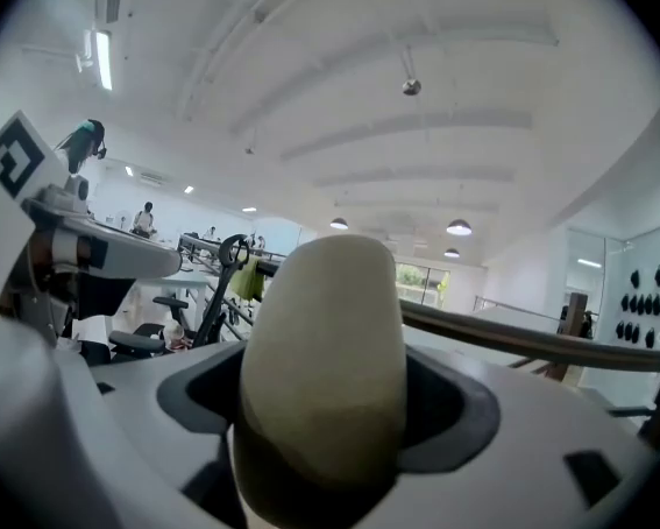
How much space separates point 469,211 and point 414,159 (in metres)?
2.49

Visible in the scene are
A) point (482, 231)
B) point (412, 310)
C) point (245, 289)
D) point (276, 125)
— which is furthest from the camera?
point (482, 231)

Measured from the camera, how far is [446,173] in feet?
10.67

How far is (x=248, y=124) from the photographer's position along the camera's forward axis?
284.5 centimetres

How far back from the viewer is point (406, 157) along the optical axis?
10.597 ft

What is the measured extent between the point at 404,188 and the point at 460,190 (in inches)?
56.19

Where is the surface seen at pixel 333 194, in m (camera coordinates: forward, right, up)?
(5.453, 0.124, 2.295)

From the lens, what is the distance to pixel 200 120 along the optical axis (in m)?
2.56

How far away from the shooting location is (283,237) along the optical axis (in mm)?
5720

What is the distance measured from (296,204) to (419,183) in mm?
3535

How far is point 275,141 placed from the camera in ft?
11.19

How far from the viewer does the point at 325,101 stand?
227.9 cm

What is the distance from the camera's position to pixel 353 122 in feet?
8.76

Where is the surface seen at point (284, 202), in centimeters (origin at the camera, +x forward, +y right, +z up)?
(487.1, -133.2, 183.4)

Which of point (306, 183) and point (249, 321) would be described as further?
point (306, 183)

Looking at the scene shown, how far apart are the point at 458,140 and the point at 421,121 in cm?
78.4

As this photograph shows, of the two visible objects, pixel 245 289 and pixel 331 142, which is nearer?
pixel 245 289
